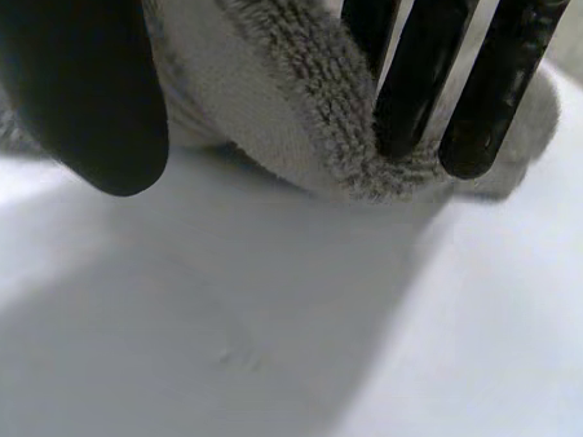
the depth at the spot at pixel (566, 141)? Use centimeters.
34.9 cm
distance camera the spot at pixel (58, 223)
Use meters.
0.125 m
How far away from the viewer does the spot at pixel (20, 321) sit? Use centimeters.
10.5 cm
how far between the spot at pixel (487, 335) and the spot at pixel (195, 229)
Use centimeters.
9.8 cm
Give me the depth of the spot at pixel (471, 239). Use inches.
7.9 in
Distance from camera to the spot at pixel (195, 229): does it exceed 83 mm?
Yes
